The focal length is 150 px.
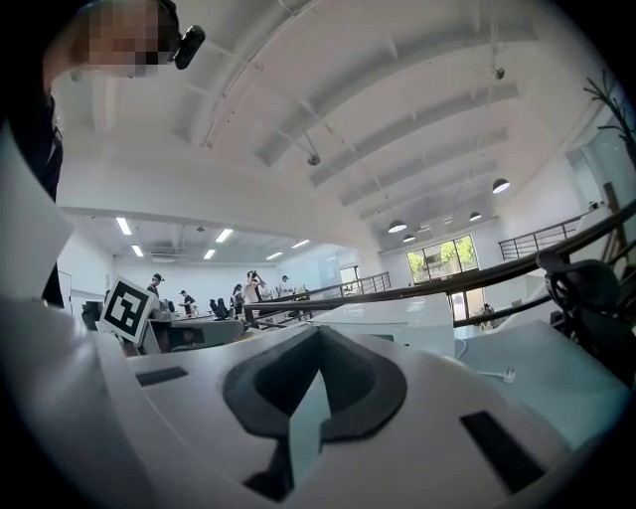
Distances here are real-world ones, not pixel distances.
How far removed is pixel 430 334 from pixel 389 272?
5.62 metres

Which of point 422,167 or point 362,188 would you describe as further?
point 362,188

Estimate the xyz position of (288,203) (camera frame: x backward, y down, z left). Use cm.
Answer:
(-301.8, -103.7, 65.9)

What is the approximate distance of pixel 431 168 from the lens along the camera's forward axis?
3250mm

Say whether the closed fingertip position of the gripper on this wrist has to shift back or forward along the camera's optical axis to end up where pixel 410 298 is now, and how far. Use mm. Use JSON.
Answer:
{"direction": "forward", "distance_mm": 398}

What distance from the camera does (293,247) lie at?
16.747ft

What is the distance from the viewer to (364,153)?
9.467 ft

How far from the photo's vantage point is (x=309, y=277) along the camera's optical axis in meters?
5.09

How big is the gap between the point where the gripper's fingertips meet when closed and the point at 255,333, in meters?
1.57

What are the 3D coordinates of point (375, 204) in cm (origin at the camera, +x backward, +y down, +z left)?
(-491.0, -168.8, -191.0)

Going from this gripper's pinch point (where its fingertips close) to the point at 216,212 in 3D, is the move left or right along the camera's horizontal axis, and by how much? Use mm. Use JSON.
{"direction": "left", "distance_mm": 1464}

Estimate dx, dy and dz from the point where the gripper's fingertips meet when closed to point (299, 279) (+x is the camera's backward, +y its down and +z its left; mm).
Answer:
(-5077, 899, 715)

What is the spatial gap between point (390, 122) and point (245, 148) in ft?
9.33

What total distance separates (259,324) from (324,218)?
2980mm

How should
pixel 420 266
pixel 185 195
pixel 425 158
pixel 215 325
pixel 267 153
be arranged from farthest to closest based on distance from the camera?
1. pixel 420 266
2. pixel 425 158
3. pixel 267 153
4. pixel 185 195
5. pixel 215 325

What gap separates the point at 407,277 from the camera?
5.01 m

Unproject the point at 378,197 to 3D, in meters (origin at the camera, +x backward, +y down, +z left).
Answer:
(-4.490, -1.786, -1.863)

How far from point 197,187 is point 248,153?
51.09 inches

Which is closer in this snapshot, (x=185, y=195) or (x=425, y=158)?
(x=185, y=195)

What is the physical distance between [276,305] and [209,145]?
8.576 ft

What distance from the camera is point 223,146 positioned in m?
2.01

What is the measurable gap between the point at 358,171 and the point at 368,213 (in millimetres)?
2036

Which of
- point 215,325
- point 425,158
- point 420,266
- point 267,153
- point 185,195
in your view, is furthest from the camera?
point 420,266

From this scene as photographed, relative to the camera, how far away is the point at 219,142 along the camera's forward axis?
189.0 cm

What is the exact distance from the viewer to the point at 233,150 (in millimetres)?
2190

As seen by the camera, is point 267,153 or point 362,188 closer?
point 267,153

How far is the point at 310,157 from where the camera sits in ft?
6.67
